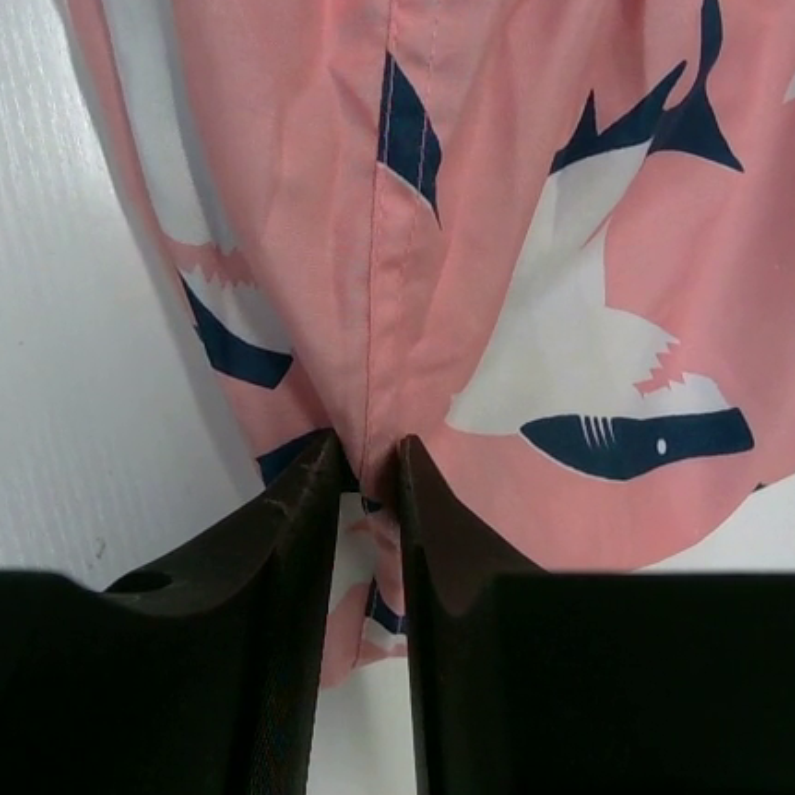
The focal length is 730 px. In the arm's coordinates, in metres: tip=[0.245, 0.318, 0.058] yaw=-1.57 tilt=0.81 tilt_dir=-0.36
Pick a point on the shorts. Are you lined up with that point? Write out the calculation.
Shorts: pixel (565, 253)
Where the gripper would land if lowered straight down: (350, 444)
Gap right in the image ≈ 0.058 m
Gap up in the image ≈ 0.041 m
Image right, in the arm's axes = (cos(yaw), sin(yaw)) = (cos(-1.57), sin(-1.57)) = (0.001, -1.000)
Image up, in the arm's axes = (-sin(yaw), cos(yaw)) = (1.000, 0.001)
Move = gap right × image right + gap up × image up = 0.058 × (0.001, -1.000) + 0.041 × (1.000, 0.001) = (0.041, -0.058) m
Goal = tip + move = (0.245, 0.318) + (0.041, -0.058) = (0.286, 0.260) m
Distance to move = √(0.041² + (-0.058)²) = 0.071 m
Lined up (within 0.02 m)? 0.071 ≥ 0.02, so no
